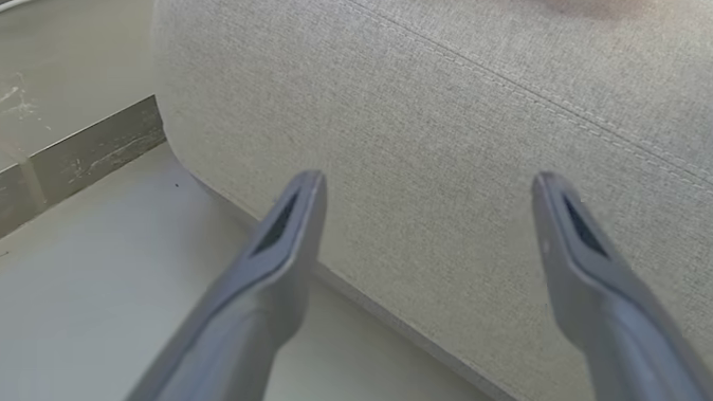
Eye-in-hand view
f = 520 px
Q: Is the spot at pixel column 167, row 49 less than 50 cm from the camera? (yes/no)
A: yes
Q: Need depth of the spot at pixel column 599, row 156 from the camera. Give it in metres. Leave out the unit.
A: 0.261
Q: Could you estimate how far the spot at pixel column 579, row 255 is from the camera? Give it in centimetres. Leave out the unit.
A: 7.9
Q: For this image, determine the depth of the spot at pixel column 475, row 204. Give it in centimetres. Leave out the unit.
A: 29.8
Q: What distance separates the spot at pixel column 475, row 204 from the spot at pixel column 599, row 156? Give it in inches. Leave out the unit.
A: 2.9
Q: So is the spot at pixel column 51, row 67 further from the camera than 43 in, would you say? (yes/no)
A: no
